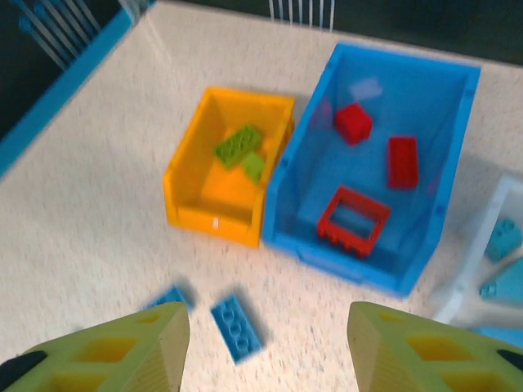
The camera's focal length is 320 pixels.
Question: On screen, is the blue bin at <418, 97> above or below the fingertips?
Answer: Above

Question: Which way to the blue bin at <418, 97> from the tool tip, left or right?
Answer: Right

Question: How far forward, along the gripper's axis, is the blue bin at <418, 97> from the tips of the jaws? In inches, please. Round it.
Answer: 13 in

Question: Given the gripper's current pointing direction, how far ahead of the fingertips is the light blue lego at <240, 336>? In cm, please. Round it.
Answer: 17 cm

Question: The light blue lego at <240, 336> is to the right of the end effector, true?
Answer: Nope

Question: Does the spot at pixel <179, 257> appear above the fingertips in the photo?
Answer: Yep

